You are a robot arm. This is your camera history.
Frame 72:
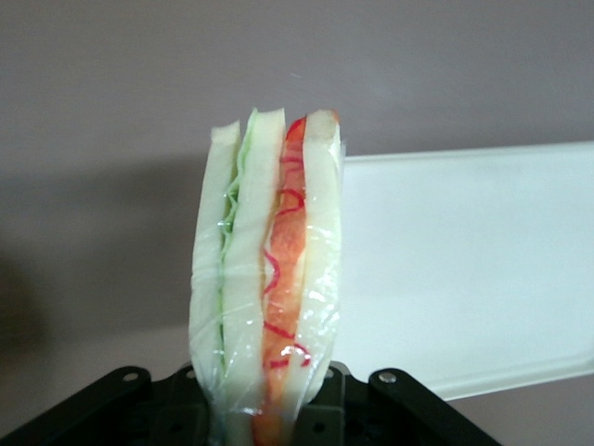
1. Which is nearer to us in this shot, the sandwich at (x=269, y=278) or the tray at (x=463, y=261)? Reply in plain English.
Comparing the sandwich at (x=269, y=278) and the tray at (x=463, y=261), the smaller distance from the camera belongs to the sandwich.
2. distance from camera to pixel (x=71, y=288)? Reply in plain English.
Looking through the camera, pixel (x=71, y=288) is about 298 millimeters away.
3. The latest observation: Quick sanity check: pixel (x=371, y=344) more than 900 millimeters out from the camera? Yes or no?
no
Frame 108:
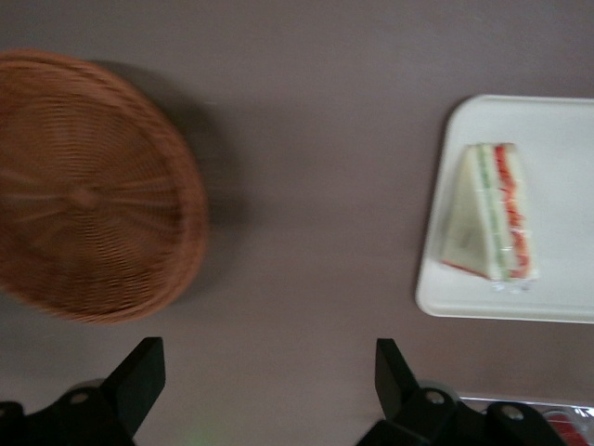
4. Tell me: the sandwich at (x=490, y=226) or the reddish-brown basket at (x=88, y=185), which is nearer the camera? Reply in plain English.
The sandwich at (x=490, y=226) and the reddish-brown basket at (x=88, y=185) differ in depth, and the closer of them is the sandwich.
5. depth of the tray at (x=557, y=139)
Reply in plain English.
The depth of the tray at (x=557, y=139) is 376 millimeters.
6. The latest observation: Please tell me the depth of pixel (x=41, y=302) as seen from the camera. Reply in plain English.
Looking through the camera, pixel (x=41, y=302) is about 422 millimeters away.
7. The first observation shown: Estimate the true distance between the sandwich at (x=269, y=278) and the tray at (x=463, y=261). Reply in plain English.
The real-world distance between the sandwich at (x=269, y=278) and the tray at (x=463, y=261) is approximately 313 millimeters.
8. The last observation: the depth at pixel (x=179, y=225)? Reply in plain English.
Pixel (x=179, y=225) has a depth from the camera of 411 millimeters.
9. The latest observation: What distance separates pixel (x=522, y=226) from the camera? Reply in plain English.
Judging by eye, pixel (x=522, y=226) is 329 millimeters from the camera.
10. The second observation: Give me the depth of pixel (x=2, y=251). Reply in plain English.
The camera sees pixel (x=2, y=251) at a depth of 417 millimeters.
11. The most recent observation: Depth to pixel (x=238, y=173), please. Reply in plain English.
Relative to the camera, pixel (x=238, y=173) sits at a depth of 402 millimeters.
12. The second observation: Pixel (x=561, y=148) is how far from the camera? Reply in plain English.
From the lens, pixel (x=561, y=148) is about 379 millimeters away.
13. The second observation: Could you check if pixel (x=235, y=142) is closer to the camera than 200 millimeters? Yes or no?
no
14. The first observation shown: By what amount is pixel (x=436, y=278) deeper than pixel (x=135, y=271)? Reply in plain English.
Subtracting the depth of pixel (x=135, y=271) from that of pixel (x=436, y=278) gives 56 millimeters.
